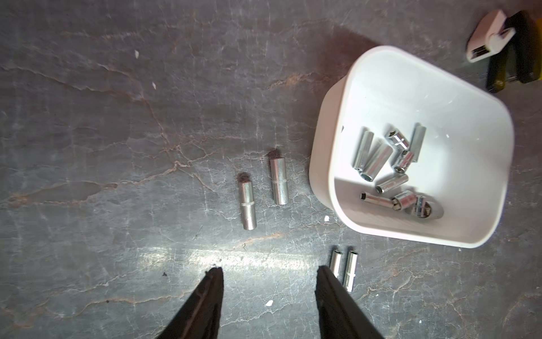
Prompt: How much space is there between your fingertips and the short socket at pixel 403,161? Measure in centimeters.
Response: Measured at the fingertips, my distance to the short socket at pixel 403,161 is 24.8 cm.

Prompt: How much space is there between your fingertips and the white storage box at pixel 394,89? Measure in centimeters.
Response: Measured at the fingertips, my distance to the white storage box at pixel 394,89 is 24.3 cm.

